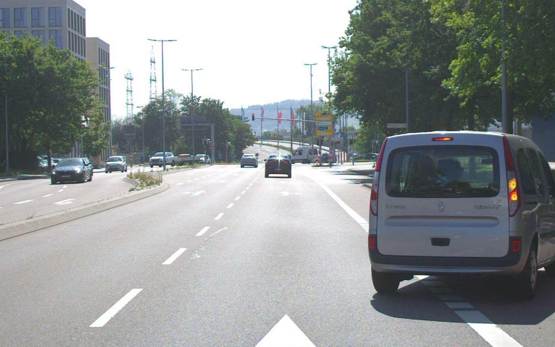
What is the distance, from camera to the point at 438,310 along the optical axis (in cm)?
1146

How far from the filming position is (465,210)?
38.5ft

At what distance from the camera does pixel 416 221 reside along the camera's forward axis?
1187 cm

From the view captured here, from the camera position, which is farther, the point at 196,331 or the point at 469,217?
the point at 469,217

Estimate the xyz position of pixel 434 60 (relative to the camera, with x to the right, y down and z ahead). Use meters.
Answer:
(8.74, -6.25, 63.98)

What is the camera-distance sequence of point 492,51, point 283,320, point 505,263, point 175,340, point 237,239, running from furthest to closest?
point 492,51, point 237,239, point 505,263, point 283,320, point 175,340

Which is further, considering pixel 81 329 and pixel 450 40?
pixel 450 40

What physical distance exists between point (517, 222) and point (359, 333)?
2.61 m

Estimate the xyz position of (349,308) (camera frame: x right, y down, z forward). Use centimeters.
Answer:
(73, 136, 1168)

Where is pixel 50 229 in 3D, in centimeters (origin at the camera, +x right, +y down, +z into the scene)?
(-457, 113, 2324)

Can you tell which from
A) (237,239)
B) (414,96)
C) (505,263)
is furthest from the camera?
(414,96)

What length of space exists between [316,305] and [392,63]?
57129 millimetres

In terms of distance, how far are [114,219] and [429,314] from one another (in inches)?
657

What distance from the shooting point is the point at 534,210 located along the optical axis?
11.8 metres

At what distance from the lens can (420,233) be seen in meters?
11.9

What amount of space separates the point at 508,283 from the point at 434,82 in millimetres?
51355

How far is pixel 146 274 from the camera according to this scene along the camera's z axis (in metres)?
14.6

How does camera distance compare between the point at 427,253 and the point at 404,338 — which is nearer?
the point at 404,338

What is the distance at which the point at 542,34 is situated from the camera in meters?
29.8

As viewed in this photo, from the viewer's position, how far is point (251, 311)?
11300mm

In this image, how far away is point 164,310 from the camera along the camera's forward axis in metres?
11.3

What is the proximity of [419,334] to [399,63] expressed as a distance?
5922 centimetres

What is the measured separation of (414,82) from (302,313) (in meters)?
57.0
